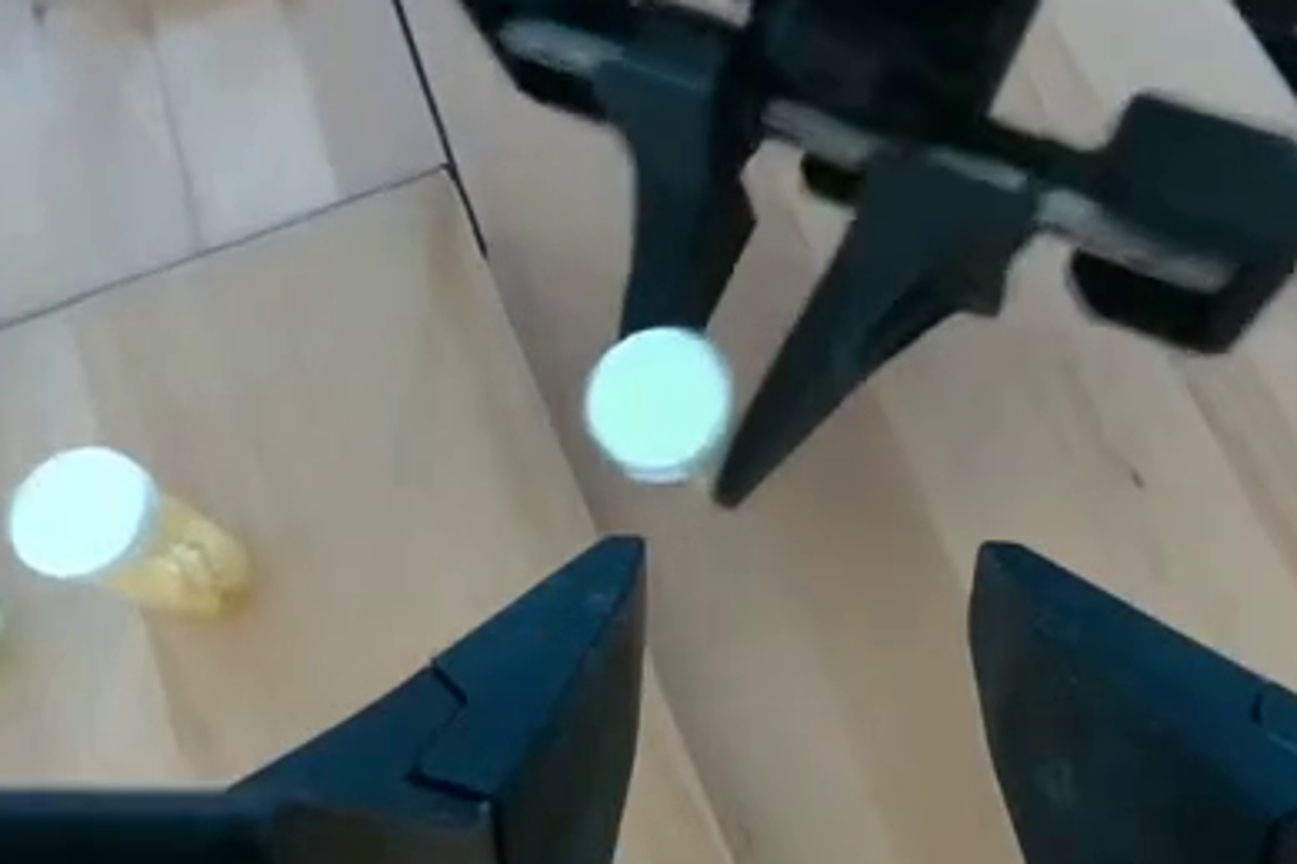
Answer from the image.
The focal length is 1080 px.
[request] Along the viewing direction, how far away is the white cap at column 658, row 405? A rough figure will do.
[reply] 8 inches
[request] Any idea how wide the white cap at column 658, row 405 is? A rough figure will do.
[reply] 1 inch
